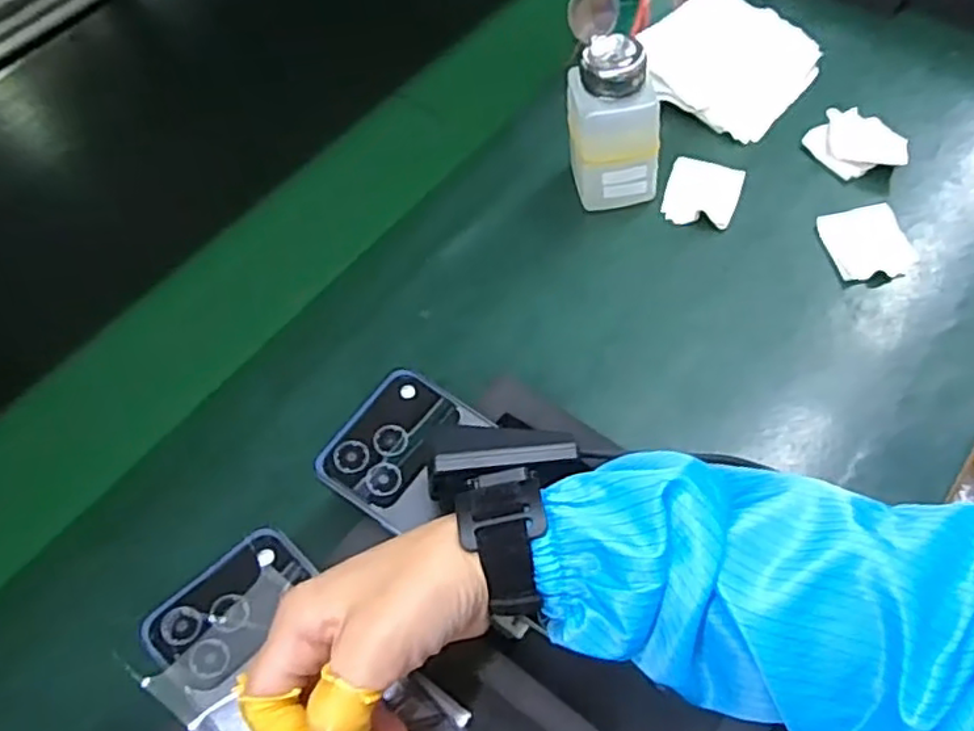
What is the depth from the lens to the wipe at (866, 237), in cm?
50.6
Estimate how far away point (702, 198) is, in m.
0.52
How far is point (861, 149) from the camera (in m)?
0.53
